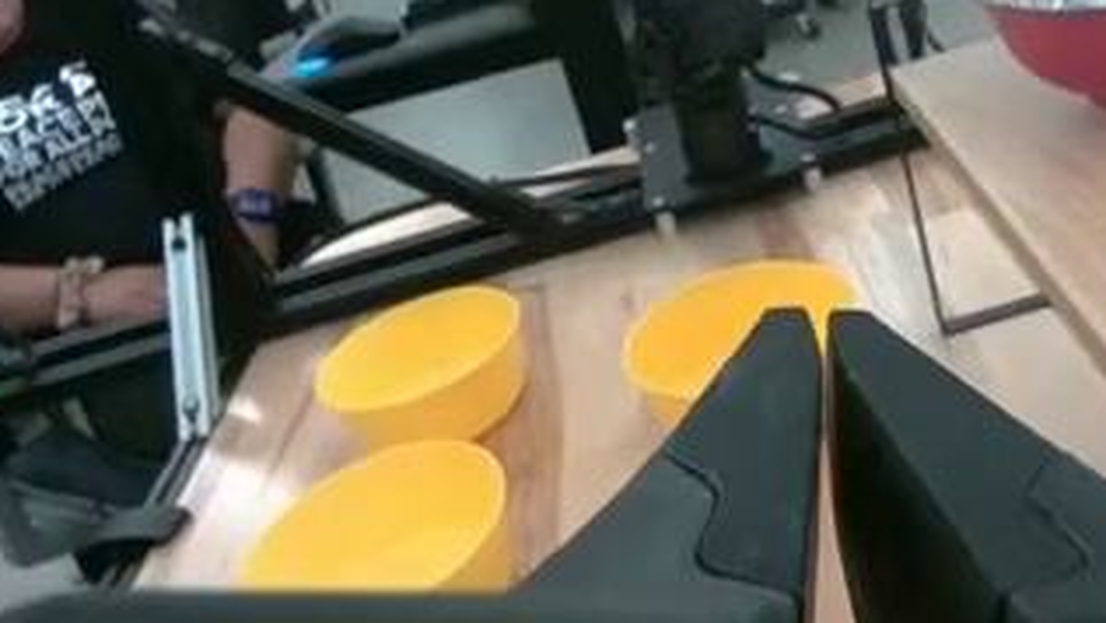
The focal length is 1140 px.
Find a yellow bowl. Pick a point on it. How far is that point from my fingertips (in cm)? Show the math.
Where the fingertips would meet: pixel (819, 350), depth: about 10.9 cm
Yellow bowl: pixel (435, 386), depth: about 59.8 cm
Forward = object depth - fingertip depth = 59.8 - 10.9 = 48.9 cm
Right of the fingertips: about -15.4 cm
Down from the fingertips: about 10.2 cm
Total distance = sqrt(forward^2 + right^2 + down^2) = sqrt(48.9^2 + (-15.4)^2 + 10.2^2) = 52.3 cm
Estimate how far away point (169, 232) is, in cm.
76.9
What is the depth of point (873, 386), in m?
0.087
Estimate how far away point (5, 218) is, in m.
1.347
